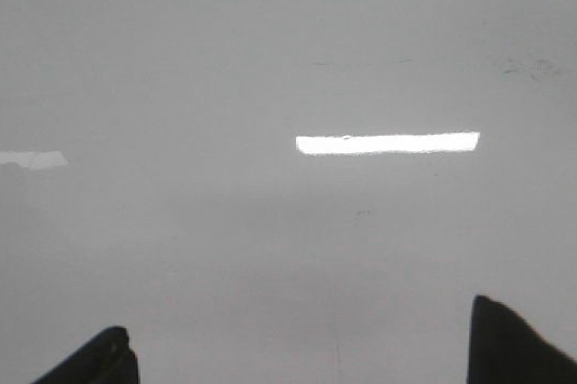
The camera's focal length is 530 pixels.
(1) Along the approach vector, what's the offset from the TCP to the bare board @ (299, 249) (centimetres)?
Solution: 23.4 cm
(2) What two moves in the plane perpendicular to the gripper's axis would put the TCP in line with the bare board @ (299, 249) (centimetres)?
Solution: left 0.2 cm; down 7.9 cm
